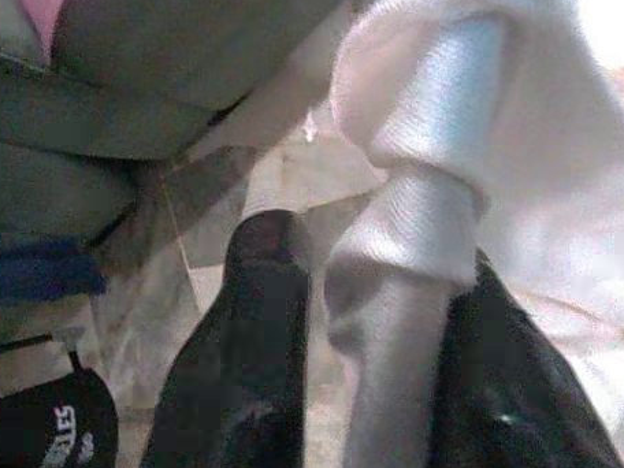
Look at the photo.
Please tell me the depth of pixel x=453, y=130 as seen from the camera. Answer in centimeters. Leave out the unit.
6.7
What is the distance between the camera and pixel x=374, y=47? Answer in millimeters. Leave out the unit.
75
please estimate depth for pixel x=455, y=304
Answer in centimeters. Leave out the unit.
6.4
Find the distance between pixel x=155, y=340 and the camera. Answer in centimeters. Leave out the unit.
104.7
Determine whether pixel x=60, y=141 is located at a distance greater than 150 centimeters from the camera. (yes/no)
No
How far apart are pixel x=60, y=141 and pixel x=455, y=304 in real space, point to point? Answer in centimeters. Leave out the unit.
87.9
